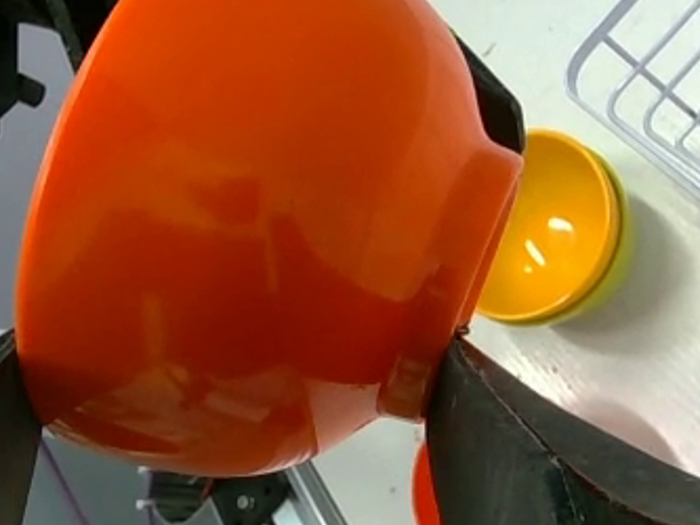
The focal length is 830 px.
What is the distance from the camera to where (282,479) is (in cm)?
63.2

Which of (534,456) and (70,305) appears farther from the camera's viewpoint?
(70,305)

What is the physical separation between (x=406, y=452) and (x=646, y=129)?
25.9 centimetres

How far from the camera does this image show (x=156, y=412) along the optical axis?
121 millimetres

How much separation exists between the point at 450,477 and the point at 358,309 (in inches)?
1.18

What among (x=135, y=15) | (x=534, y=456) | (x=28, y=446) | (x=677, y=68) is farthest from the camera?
(x=677, y=68)

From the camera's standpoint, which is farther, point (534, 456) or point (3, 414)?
point (3, 414)

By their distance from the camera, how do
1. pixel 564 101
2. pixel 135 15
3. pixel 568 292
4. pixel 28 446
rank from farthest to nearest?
pixel 564 101 → pixel 568 292 → pixel 28 446 → pixel 135 15

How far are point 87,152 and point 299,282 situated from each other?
3.5 cm

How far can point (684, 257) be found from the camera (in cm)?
48.5

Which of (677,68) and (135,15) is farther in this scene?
(677,68)

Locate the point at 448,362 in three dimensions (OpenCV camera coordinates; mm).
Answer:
(15, 16, 133)

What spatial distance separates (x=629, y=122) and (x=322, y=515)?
33.9 centimetres

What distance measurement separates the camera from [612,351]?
497 mm

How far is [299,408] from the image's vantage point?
12.7 centimetres

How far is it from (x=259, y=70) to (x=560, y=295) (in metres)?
0.408

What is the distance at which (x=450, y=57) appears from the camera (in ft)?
0.452

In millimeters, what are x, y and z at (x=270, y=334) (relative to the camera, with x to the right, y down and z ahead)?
(-12, 10, 118)

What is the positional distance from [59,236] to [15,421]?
0.034 meters

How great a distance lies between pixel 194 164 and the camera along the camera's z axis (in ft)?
0.362

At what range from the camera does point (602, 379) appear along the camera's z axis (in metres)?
0.498

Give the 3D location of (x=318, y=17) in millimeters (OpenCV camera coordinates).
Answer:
(-5, -36, 121)

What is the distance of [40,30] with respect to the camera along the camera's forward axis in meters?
0.715
